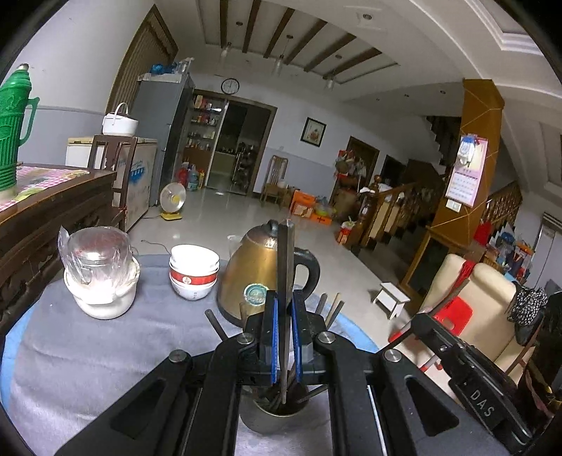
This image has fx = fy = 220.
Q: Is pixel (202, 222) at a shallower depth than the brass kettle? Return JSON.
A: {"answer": false}
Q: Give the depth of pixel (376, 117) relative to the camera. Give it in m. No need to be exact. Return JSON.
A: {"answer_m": 4.3}
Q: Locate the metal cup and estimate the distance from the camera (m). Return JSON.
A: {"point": [278, 417], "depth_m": 0.2}
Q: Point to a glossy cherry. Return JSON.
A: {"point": null}
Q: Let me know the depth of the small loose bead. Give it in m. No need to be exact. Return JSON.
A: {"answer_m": null}
